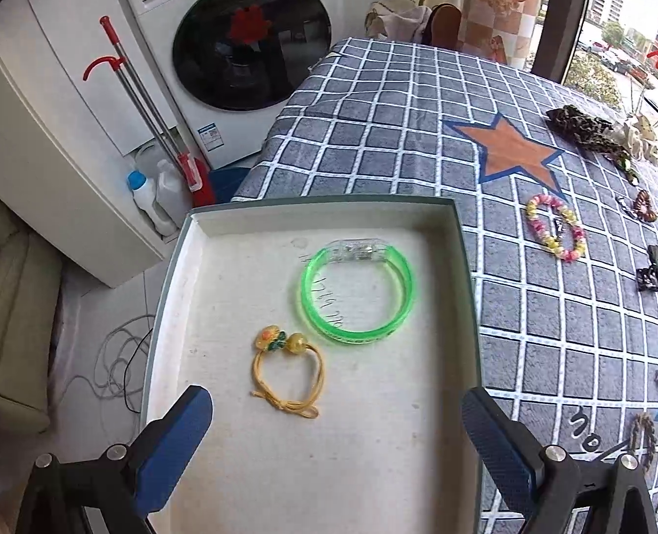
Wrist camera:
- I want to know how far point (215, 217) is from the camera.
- Close to 9.3 inches.
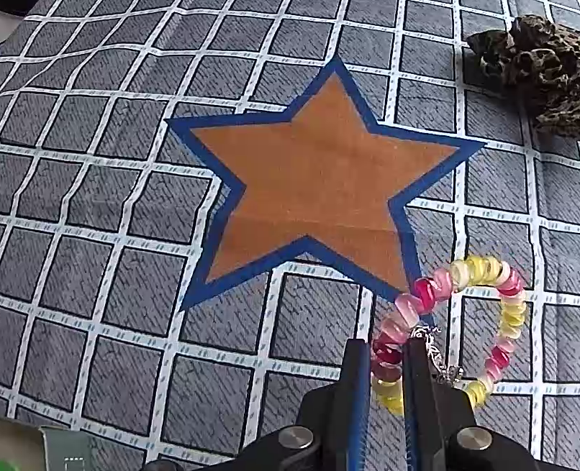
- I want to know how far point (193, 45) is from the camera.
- Close to 10.3 inches.
